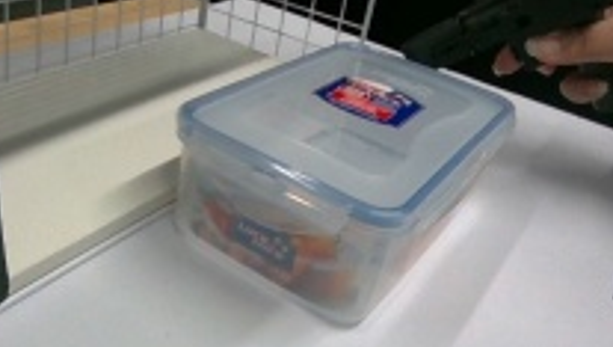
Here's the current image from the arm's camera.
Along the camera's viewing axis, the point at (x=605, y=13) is 40 centimeters out.
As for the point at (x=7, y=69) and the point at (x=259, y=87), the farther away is the point at (x=7, y=69).
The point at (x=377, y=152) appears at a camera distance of 30 centimeters.
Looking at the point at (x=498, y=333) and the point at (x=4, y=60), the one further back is the point at (x=4, y=60).
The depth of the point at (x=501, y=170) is 48 centimeters.
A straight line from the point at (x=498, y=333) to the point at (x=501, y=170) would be 19 centimeters long.
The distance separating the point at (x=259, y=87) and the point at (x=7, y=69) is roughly 20 centimeters.
